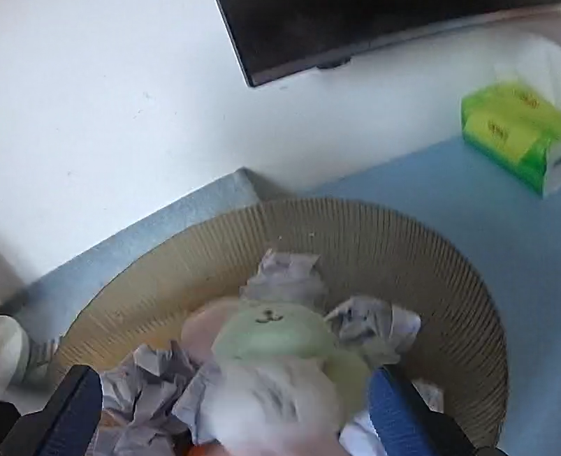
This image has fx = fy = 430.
(1) Work out how far the round wicker basket at (450, 279) is from point (347, 43). Give it in cm.
Solution: 16.7
(2) Where in the image do you see the green tissue box, and how far from the camera (in cm)?
Solution: (527, 126), 34.2 cm
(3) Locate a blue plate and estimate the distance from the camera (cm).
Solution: Not in this picture
